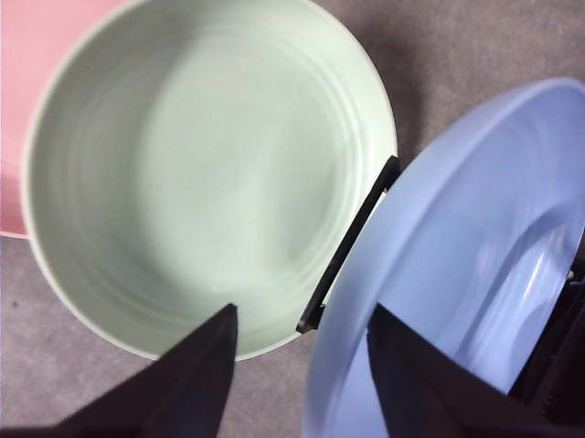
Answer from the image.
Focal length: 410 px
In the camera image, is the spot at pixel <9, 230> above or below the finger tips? Above.
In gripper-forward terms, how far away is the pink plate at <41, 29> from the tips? 19.3cm.
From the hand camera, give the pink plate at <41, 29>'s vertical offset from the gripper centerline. Up 9.0cm.
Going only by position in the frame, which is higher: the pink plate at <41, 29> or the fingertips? The pink plate at <41, 29>.
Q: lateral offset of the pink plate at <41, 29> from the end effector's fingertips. Left 17.0cm.
